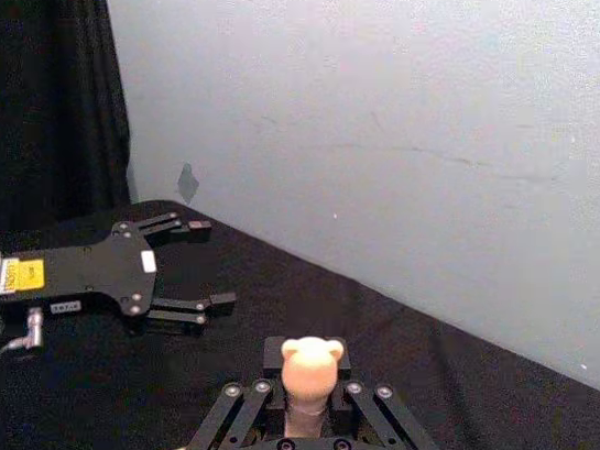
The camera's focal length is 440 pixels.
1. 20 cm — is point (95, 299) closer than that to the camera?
no
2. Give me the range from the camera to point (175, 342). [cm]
About 43.7 cm from the camera.
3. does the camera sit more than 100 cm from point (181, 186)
no
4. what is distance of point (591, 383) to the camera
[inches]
Estimated at 15.7 in.
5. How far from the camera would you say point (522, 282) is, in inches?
I'd say 16.4 in.
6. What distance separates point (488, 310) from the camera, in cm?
Point (488, 310) sits about 44.8 cm away.
